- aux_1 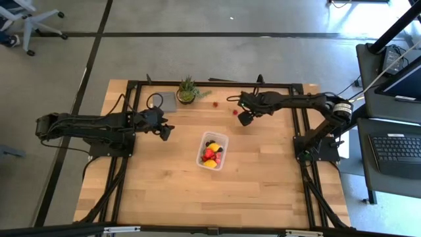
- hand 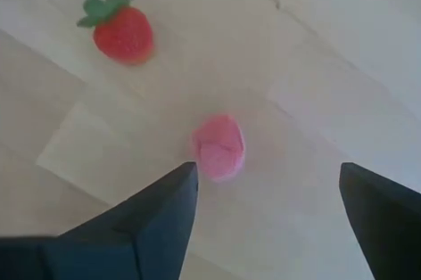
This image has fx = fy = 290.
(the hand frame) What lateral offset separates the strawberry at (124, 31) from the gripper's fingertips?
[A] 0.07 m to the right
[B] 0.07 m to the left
B

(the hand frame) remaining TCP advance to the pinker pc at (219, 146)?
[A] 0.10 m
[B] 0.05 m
B

